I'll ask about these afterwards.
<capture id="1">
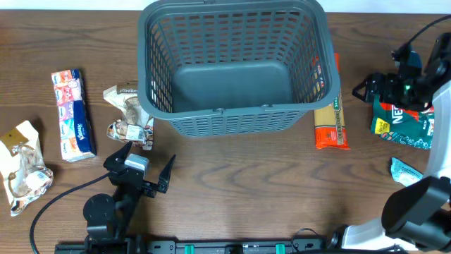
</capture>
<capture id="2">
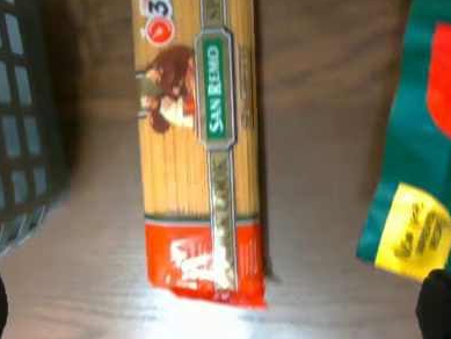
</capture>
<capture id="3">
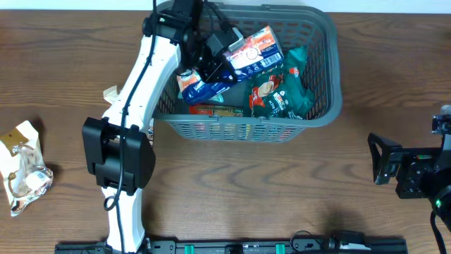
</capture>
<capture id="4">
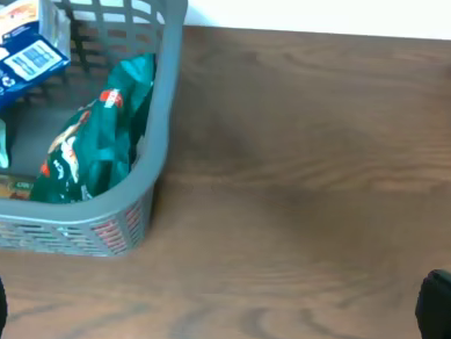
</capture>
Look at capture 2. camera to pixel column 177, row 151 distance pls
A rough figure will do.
0.26 meters
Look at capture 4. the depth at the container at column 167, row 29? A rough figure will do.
0.35 meters
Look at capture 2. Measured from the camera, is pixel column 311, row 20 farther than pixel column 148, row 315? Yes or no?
No
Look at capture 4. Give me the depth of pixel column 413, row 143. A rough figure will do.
0.65 meters
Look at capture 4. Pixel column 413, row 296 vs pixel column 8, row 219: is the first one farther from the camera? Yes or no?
Yes
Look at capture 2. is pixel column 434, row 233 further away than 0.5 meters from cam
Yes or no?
No
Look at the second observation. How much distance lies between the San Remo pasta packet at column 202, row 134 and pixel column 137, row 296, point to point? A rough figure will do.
0.15 meters
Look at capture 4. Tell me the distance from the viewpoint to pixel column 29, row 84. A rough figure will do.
0.39 meters
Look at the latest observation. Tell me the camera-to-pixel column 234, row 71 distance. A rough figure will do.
0.70 meters
